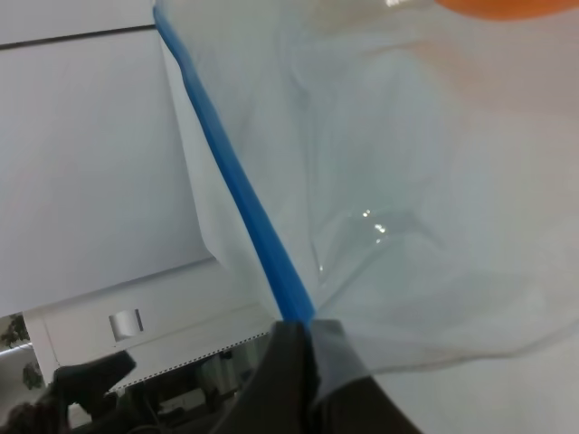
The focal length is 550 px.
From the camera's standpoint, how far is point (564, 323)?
24.4cm

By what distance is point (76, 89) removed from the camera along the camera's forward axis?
714mm

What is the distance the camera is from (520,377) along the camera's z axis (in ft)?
0.91

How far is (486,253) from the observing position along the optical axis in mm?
271

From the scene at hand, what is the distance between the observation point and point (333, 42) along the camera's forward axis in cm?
33.2

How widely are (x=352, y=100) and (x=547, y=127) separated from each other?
134 mm

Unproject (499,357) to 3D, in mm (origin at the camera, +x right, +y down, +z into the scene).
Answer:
(107, 72, 286)

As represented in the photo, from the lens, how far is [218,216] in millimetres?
702

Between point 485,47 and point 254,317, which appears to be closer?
point 485,47

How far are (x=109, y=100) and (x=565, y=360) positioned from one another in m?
0.65

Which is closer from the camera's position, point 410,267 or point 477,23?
point 477,23

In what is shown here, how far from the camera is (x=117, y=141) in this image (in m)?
0.76

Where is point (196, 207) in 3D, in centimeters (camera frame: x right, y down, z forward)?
(-14.0, -1.5, 81.5)

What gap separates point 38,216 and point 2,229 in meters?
0.05

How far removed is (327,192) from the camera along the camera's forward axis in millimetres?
386

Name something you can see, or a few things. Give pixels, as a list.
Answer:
- blue strip [236,176]
- orange fruit [507,6]

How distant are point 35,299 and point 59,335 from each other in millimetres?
510

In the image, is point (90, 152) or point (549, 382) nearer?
point (549, 382)
